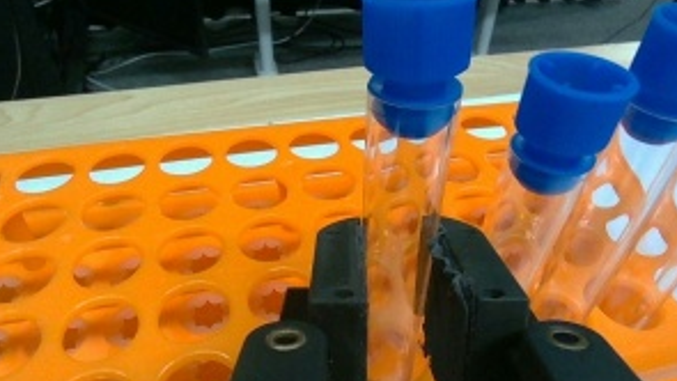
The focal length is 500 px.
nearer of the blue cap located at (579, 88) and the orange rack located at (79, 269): blue cap
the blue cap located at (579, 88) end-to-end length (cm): 2.3
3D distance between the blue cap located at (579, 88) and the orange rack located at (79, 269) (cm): 13.0
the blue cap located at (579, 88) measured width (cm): 1.5
